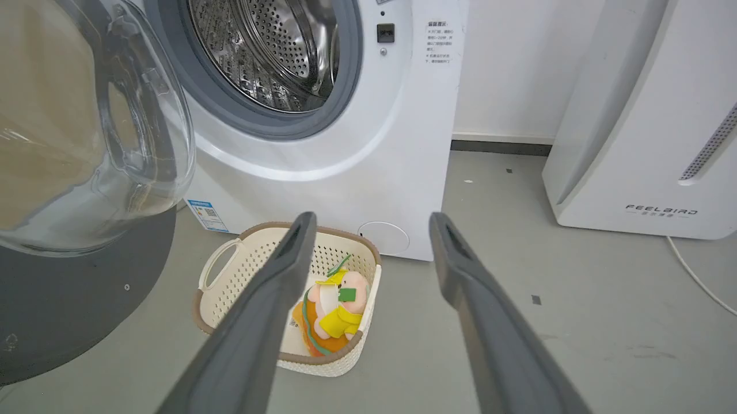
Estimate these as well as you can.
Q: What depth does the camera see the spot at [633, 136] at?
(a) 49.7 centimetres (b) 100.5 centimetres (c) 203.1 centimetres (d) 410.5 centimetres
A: a
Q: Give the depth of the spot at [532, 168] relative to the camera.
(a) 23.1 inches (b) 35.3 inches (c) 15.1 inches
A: b
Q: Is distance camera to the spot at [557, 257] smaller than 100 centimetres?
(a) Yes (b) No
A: a
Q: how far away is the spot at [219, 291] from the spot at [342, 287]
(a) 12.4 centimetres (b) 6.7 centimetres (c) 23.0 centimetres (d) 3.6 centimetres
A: c
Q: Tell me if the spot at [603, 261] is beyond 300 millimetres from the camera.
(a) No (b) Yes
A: b
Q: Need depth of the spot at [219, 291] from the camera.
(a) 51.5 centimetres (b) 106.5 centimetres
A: a
